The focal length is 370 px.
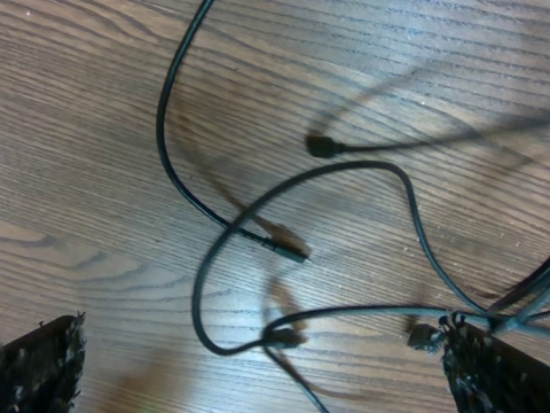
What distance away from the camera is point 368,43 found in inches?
8.20

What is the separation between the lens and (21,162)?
0.241 m

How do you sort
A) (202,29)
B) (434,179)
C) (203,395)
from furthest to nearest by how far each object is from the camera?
(203,395), (434,179), (202,29)

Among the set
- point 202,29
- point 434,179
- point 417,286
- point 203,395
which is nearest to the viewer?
point 202,29

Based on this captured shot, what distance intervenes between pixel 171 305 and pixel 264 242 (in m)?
0.089

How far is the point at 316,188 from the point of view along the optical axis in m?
0.240

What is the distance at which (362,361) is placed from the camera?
0.287m

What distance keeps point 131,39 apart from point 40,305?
210mm

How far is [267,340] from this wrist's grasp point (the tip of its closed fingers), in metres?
0.201

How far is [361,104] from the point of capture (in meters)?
0.220

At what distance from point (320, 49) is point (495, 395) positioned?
0.609 feet

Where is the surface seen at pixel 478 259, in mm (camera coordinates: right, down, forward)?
(137, 36, 253)

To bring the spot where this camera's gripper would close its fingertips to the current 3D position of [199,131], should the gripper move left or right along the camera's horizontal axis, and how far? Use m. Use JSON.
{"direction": "left", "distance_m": 0.044}

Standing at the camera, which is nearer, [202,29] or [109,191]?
[202,29]

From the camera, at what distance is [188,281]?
0.268m

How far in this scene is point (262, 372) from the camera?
29.5 cm

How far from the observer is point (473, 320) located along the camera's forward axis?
270 millimetres

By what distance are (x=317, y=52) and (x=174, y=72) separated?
0.275ft

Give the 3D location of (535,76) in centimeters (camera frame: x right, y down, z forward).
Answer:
(14.7, -7.3, 21.1)

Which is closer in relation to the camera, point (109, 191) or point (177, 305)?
point (109, 191)

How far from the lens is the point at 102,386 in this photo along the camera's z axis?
309 mm

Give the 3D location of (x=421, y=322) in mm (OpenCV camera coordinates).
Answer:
(106, 85, 272)

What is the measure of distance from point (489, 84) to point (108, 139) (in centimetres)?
23.1

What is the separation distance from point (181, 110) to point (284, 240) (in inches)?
4.19

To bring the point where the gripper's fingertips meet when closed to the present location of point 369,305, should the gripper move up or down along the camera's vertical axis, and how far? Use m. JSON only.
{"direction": "down", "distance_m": 0.038}

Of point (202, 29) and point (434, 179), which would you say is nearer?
point (202, 29)

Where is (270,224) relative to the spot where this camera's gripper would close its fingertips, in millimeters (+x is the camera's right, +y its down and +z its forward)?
(0, -22, 154)
